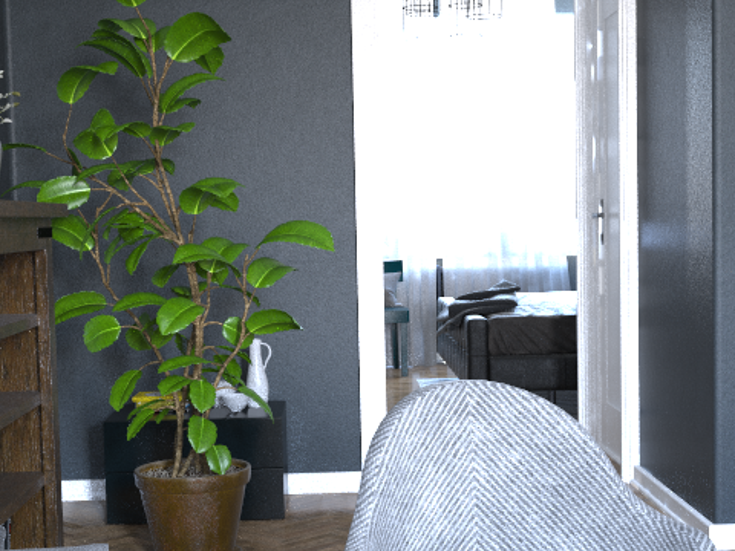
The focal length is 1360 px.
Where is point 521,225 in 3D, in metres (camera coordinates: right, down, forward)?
(1.14, -0.37, 10.01)

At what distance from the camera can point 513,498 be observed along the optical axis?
241cm

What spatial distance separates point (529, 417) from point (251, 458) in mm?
2688

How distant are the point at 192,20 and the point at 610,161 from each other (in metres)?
2.52

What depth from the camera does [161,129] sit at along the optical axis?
430 centimetres

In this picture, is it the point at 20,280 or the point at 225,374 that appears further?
the point at 225,374

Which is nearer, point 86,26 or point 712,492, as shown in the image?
point 712,492

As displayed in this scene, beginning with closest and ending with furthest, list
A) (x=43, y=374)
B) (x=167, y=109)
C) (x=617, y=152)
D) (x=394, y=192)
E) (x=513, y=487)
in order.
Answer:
(x=513, y=487) → (x=43, y=374) → (x=167, y=109) → (x=617, y=152) → (x=394, y=192)

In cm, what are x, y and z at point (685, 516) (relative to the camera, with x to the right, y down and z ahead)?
(111, 84, 470)

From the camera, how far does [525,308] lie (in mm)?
7598

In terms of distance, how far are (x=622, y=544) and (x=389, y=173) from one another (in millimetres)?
7748

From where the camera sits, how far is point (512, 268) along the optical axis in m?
10.1

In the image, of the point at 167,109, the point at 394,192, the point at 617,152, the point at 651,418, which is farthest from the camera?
the point at 394,192

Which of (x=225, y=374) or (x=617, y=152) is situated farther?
(x=617, y=152)

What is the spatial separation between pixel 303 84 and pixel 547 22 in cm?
494

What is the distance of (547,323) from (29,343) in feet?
12.6

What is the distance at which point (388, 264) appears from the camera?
32.7 ft

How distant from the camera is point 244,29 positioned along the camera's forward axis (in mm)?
5439

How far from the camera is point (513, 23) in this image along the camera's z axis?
9994mm

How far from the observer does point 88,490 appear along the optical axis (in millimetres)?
5471

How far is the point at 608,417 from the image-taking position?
6230 millimetres

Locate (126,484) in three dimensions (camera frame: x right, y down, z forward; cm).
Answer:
(-88, 77, 497)

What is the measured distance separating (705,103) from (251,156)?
1864mm
